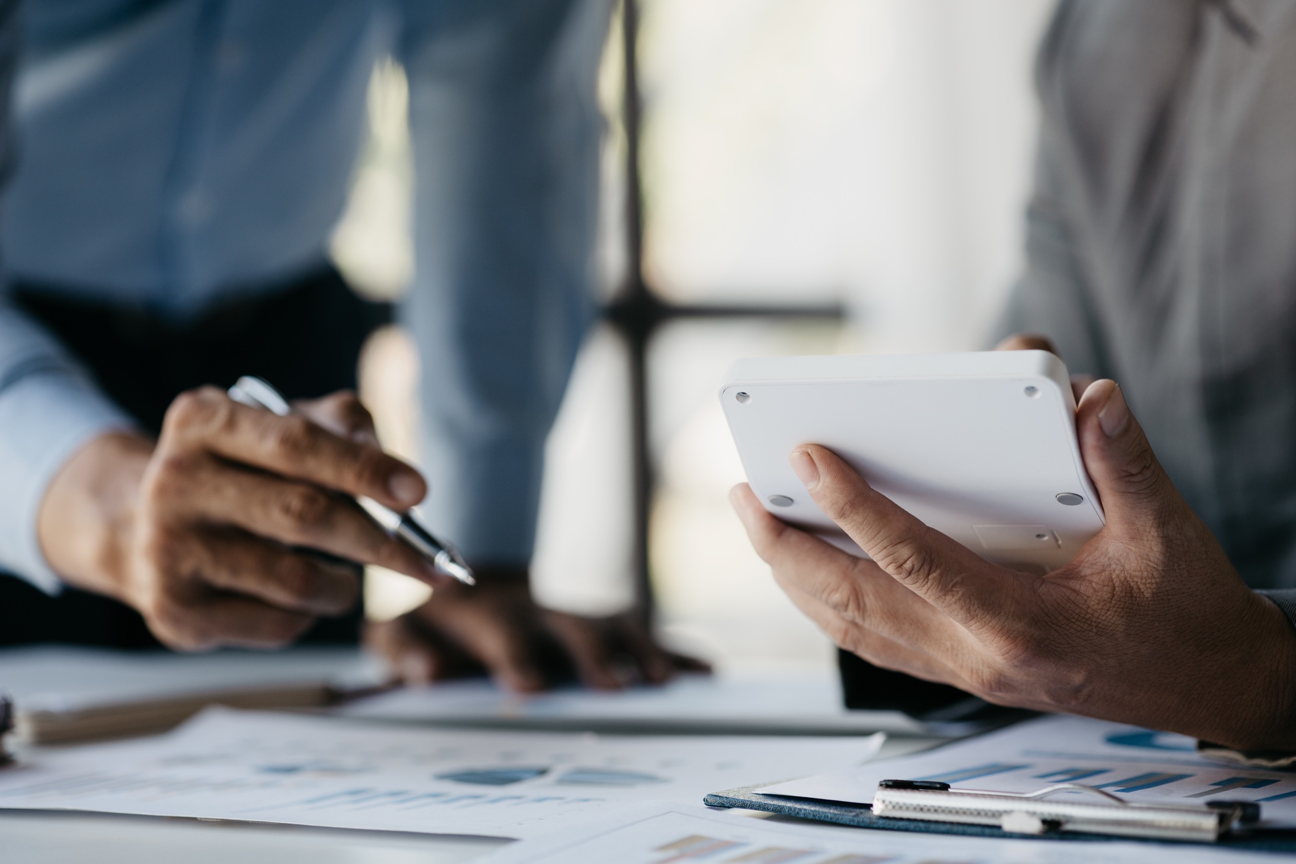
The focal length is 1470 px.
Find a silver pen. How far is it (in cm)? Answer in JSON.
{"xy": [376, 510], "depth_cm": 54.0}
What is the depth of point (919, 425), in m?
0.375
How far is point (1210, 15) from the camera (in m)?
0.694
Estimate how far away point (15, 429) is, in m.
0.571
